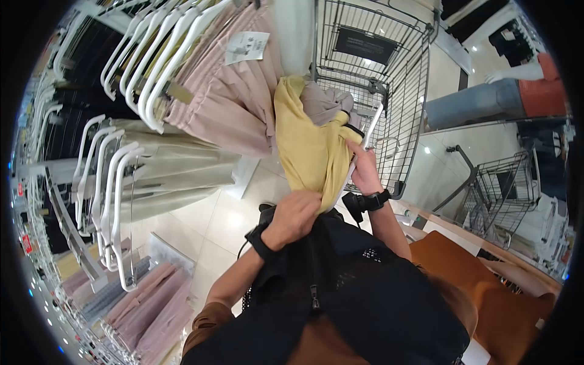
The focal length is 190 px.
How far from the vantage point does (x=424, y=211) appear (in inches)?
50.04

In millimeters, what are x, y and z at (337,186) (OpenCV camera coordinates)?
(83, 6, 369)

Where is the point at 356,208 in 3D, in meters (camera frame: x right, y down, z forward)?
(0.135, 0.054, 0.400)

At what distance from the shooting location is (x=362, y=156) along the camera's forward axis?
0.38 m

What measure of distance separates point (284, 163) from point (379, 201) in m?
0.23

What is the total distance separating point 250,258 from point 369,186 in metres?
0.29

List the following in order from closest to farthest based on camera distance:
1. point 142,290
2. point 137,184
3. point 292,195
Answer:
1. point 292,195
2. point 137,184
3. point 142,290

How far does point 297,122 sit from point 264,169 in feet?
3.31

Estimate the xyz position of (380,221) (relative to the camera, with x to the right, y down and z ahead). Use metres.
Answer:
(0.181, 0.081, 0.369)

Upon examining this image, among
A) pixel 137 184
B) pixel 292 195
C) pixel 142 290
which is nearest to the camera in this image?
pixel 292 195

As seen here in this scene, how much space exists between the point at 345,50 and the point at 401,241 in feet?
2.63

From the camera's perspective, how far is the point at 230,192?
1381 millimetres

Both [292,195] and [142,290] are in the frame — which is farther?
[142,290]

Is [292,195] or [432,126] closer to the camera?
[292,195]

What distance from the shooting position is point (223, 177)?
119.1 centimetres

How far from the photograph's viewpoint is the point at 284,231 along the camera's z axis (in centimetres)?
34.4

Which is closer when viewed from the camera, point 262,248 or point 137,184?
point 262,248

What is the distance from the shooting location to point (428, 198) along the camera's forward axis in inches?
51.10

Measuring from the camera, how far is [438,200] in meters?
1.30

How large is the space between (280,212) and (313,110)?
12.74 inches

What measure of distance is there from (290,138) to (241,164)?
3.325 feet

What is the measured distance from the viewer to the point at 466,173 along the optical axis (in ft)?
4.06

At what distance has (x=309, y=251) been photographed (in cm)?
32.9
